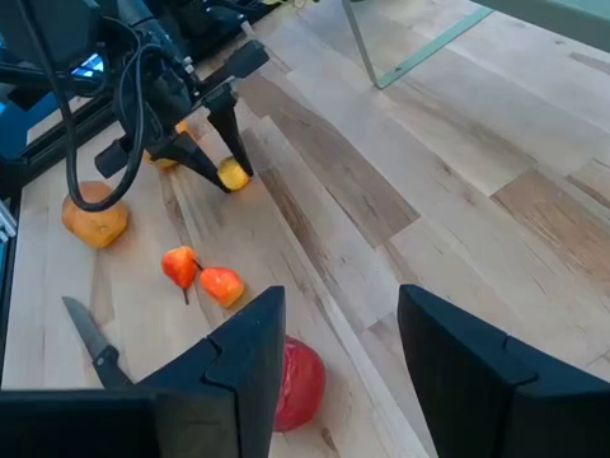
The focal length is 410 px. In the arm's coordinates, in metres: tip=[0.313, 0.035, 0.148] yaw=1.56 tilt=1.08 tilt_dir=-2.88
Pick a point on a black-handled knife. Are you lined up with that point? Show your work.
Black-handled knife: pixel (104, 354)
Spot straight below the gripper: (461, 425)
Error right in the picture ~ -0.272 m
Error up in the picture ~ 0.075 m
Picture right, in the arm's axes = (cos(yaw), sin(yaw)) = (cos(1.56), sin(1.56)) = (0.011, 1.000)
Picture up, in the arm's axes = (-sin(yaw), cos(yaw)) = (-1.000, 0.011)
Move = error right * picture right + error up * picture up = -0.272 * (0.011, 1.000) + 0.075 * (-1.000, 0.011) = (-0.078, -0.271) m
Goal = tip + move = (0.313, 0.035) + (-0.078, -0.271) = (0.235, -0.236) m
Length of the move = sqrt((-0.078)**2 + (-0.271)**2) = 0.282 m
Lined up (within 0.02 m)? 0.282 >= 0.02, so no
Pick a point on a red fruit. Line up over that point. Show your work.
Red fruit: pixel (305, 374)
Spot straight below the gripper: (461, 425)
Error right in the picture ~ -0.072 m
Error up in the picture ~ 0.025 m
Picture right, in the arm's axes = (cos(yaw), sin(yaw)) = (cos(1.56), sin(1.56)) = (0.011, 1.000)
Picture up, in the arm's axes = (-sin(yaw), cos(yaw)) = (-1.000, 0.011)
Move = error right * picture right + error up * picture up = -0.072 * (0.011, 1.000) + 0.025 * (-1.000, 0.011) = (-0.026, -0.072) m
Goal = tip + move = (0.313, 0.035) + (-0.026, -0.072) = (0.287, -0.037) m
Length of the move = sqrt((-0.026)**2 + (-0.072)**2) = 0.077 m
Lined up already (within 0.02 m)? 0.077 >= 0.02, so no
